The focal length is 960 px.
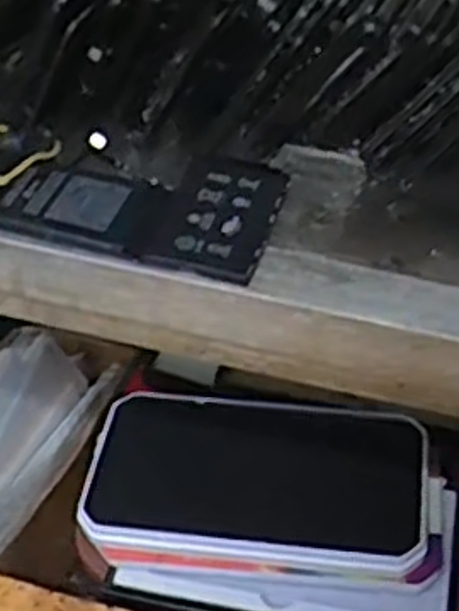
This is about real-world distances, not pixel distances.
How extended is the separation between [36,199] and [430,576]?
0.278 metres

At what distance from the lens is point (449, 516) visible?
1.601ft

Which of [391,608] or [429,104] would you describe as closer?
[429,104]

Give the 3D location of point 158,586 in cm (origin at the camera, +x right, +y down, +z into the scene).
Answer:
(-3.6, 14.3, 48.5)

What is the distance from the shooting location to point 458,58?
0.318m

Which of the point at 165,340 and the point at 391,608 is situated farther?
the point at 391,608

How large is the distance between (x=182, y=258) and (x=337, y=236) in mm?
57

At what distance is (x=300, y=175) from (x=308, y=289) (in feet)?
0.188

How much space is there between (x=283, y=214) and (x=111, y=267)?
63 millimetres

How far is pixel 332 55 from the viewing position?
0.323 meters

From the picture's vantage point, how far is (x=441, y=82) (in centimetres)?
32.3

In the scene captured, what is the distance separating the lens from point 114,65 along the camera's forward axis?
34.1 centimetres

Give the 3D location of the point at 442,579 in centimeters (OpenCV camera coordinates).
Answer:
(10.7, 13.8, 47.4)

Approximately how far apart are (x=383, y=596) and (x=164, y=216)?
0.240 meters

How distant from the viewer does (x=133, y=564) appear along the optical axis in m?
0.484

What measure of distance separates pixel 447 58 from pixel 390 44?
0.067ft

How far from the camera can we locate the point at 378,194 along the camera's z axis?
34.8cm

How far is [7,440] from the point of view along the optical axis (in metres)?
0.623

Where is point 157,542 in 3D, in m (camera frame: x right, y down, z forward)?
(-0.036, 0.119, 0.480)

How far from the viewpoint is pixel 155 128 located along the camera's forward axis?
357mm
